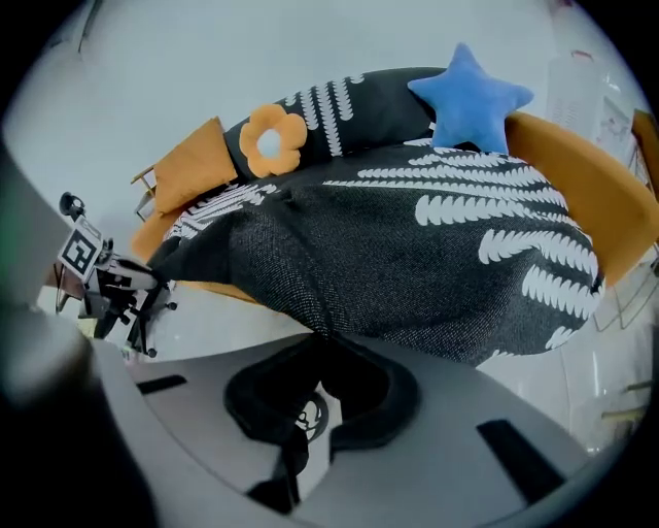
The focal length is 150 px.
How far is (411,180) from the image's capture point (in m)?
0.266

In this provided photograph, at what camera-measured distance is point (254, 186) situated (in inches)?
21.42

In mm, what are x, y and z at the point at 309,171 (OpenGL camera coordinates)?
(-60, 298, -474)

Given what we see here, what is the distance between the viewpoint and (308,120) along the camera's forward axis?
463mm

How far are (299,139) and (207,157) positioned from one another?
48.3cm

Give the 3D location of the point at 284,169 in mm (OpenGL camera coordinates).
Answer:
(-171, 368, -561)

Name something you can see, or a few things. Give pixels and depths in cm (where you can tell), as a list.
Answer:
- blue star cushion (471, 97)
- orange sofa (577, 174)
- orange flower cushion (273, 139): 49.4 cm
- blanket (412, 248)

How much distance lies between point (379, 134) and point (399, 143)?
7.5 centimetres

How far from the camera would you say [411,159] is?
0.325 meters

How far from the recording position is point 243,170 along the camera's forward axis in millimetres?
657

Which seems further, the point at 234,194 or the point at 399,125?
the point at 234,194

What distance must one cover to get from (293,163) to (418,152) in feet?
1.454

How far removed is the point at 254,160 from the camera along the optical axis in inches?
22.41

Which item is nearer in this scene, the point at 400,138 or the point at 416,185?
the point at 416,185

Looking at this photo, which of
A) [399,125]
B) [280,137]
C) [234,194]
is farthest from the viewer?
[234,194]

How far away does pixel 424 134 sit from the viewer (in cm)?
38.5

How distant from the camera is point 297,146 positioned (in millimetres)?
497

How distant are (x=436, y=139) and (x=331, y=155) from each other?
1.242 ft
